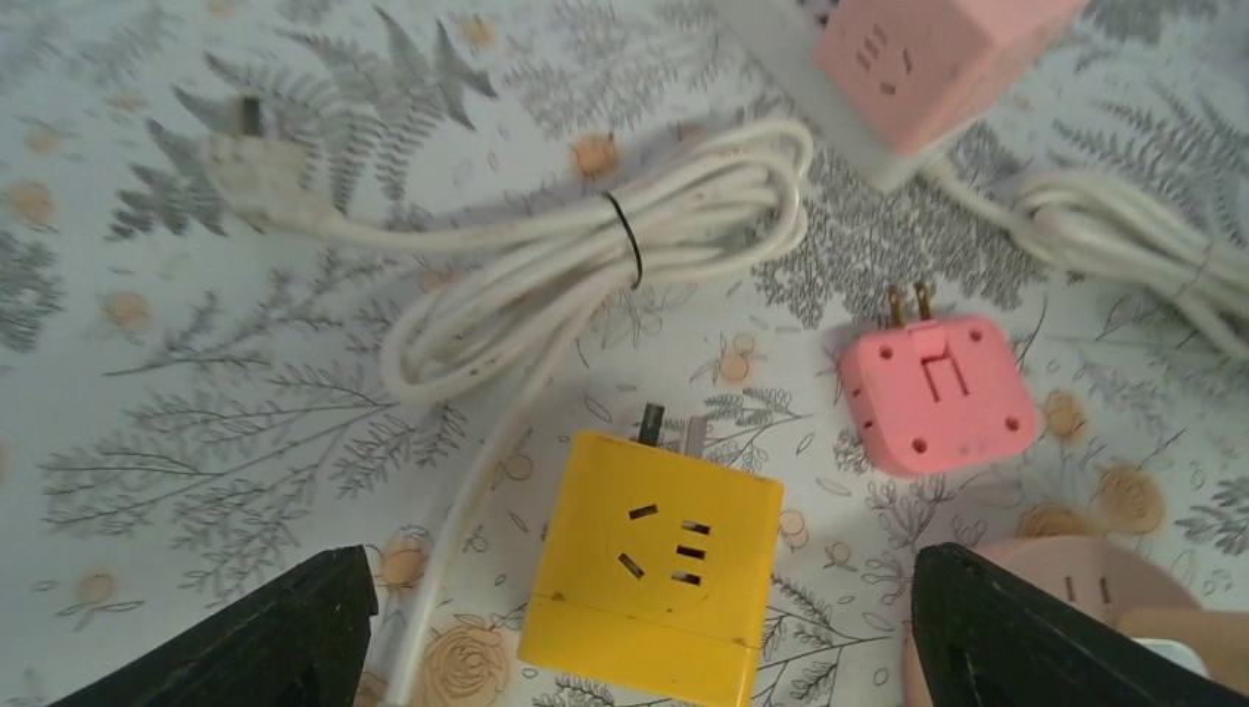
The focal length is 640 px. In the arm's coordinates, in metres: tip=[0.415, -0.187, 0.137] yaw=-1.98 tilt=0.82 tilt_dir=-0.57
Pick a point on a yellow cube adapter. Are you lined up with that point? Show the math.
Yellow cube adapter: pixel (648, 603)
Going straight down, the gripper lands at: (597, 590)
Offset right in the picture ~ 0.012 m
Offset up in the picture ~ -0.003 m
Picture right, in the arm's axes = (cos(yaw), sin(yaw)) = (cos(-1.98), sin(-1.98)) = (-0.398, -0.917)
Picture up, in the arm's axes = (-sin(yaw), cos(yaw)) = (0.917, -0.398)
Move = offset right * picture right + offset up * picture up = 0.012 * (-0.398, -0.917) + (-0.003) * (0.917, -0.398) = (-0.008, -0.010) m
New position = tip + move = (0.415, -0.187) + (-0.008, -0.010) = (0.407, -0.197) m
Distance to move = sqrt((-0.008)**2 + (-0.010)**2) = 0.013 m
Lined up (within 0.02 m)? 0.013 < 0.02, so yes
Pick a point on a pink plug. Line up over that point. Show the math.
Pink plug: pixel (943, 413)
Going straight down, the gripper lands at: (597, 590)
Offset right in the picture ~ 0.131 m
Offset up in the picture ~ 0.061 m
Picture right, in the arm's axes = (cos(yaw), sin(yaw)) = (cos(-1.98), sin(-1.98)) = (-0.398, -0.917)
Picture up, in the arm's axes = (-sin(yaw), cos(yaw)) = (0.917, -0.398)
Move = offset right * picture right + offset up * picture up = 0.131 * (-0.398, -0.917) + 0.061 * (0.917, -0.398) = (0.004, -0.144) m
New position = tip + move = (0.415, -0.187) + (0.004, -0.144) = (0.419, -0.331) m
Distance to move = sqrt(0.004**2 + (-0.144)**2) = 0.144 m
Lined up to begin with (within 0.02 m)? 0.144 >= 0.02, so no
